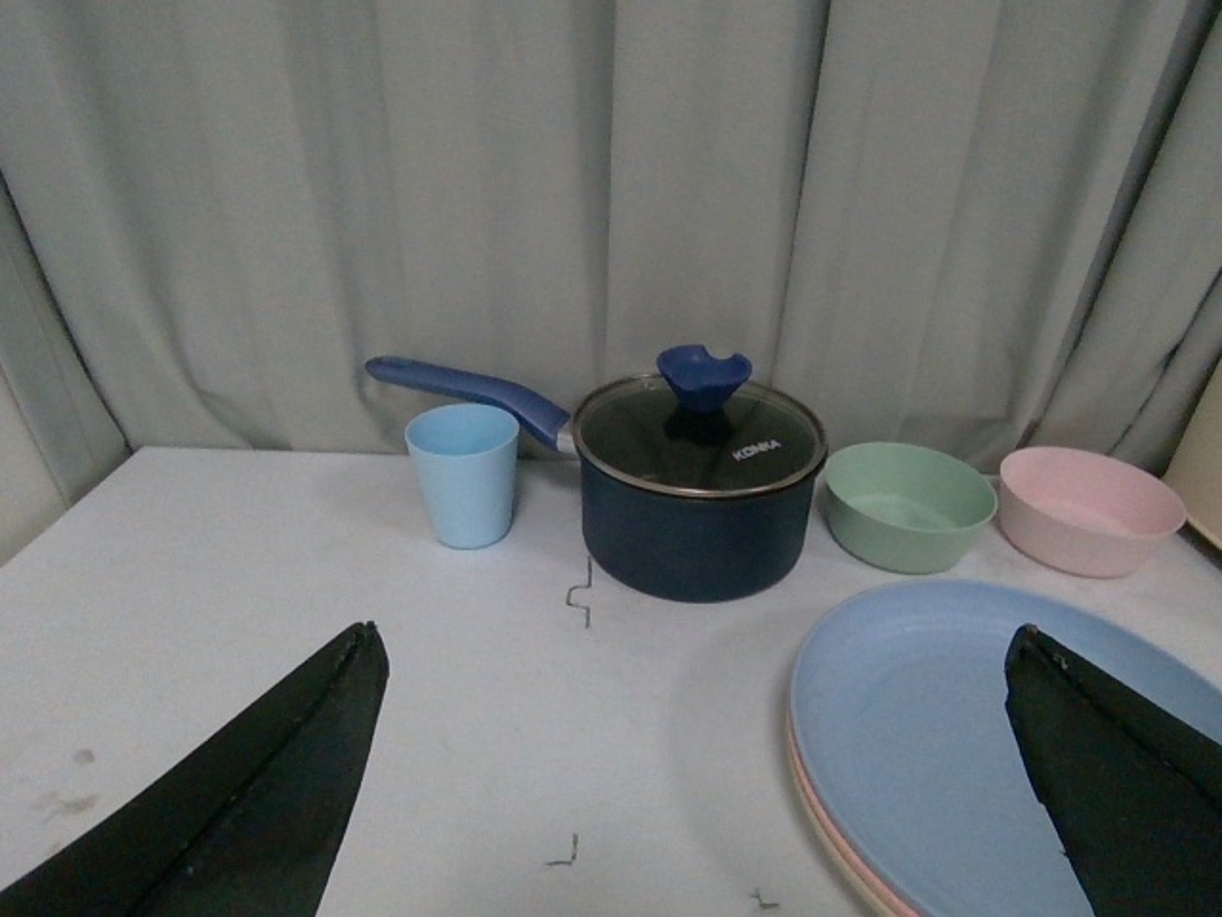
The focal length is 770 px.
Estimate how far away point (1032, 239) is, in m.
0.524
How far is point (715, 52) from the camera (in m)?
0.451
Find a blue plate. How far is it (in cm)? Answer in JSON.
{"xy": [898, 688], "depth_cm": 42.2}
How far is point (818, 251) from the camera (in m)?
0.515
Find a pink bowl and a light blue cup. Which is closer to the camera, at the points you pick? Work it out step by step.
Pink bowl: pixel (1117, 505), depth ≈ 57.7 cm
Light blue cup: pixel (472, 472), depth ≈ 49.8 cm
Comparison: 49.8 < 57.7
Closer to the camera: light blue cup
